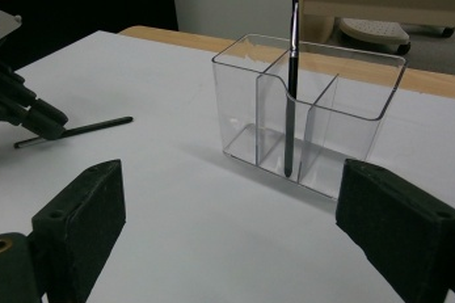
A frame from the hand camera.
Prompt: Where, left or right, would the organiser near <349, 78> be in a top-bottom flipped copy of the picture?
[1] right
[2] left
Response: 1

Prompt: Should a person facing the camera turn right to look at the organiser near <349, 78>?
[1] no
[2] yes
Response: 1

